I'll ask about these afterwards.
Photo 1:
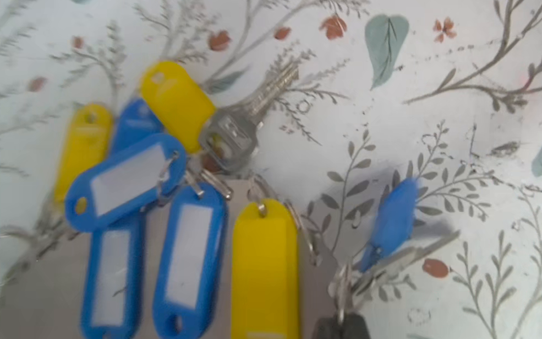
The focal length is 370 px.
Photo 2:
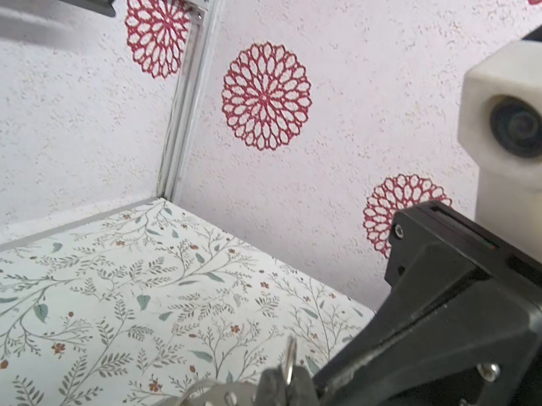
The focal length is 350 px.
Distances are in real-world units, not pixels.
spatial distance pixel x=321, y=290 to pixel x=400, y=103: 36.2 cm.
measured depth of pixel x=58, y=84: 53.5 cm.
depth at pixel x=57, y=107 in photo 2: 54.7 cm.
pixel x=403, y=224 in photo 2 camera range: 16.2 cm.
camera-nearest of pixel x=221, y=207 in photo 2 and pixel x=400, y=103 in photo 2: Pixel x=400, y=103 in photo 2.
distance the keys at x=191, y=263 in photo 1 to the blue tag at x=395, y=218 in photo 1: 6.9 cm.
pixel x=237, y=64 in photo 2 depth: 73.7 cm.
